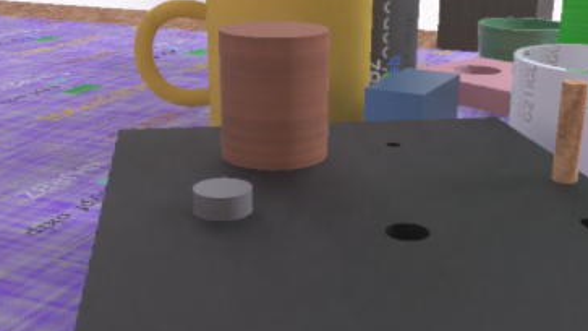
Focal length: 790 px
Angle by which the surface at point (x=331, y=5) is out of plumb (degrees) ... 0
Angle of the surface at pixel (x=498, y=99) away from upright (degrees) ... 1
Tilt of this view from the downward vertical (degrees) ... 72
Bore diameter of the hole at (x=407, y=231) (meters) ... 0.012
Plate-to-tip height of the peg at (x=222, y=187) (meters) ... 0.007
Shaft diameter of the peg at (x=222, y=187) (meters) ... 0.016
